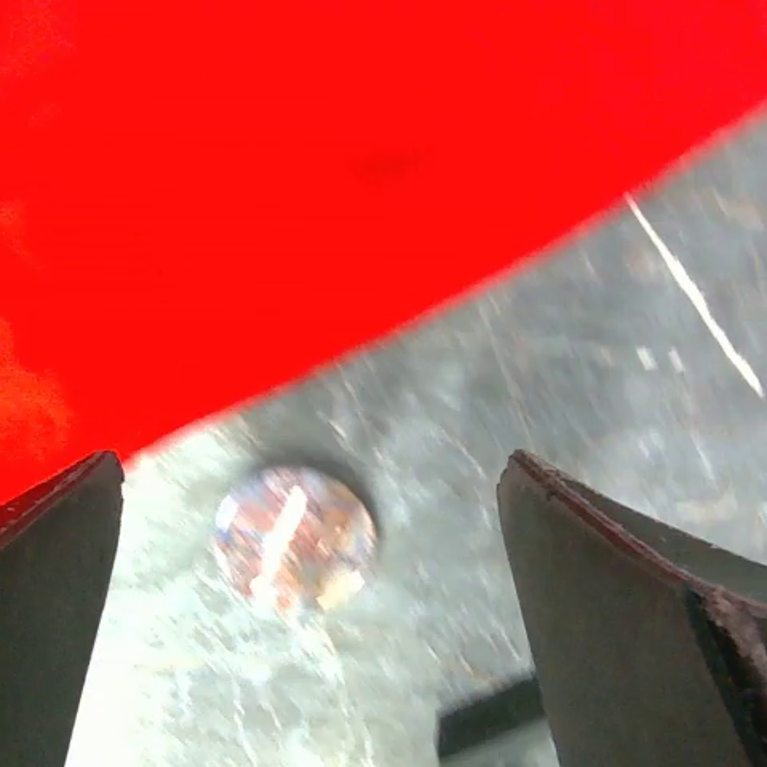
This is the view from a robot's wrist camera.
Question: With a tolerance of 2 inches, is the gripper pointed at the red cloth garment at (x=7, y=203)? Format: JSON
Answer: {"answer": false}

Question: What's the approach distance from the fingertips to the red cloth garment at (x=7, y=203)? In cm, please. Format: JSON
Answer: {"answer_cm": 6}

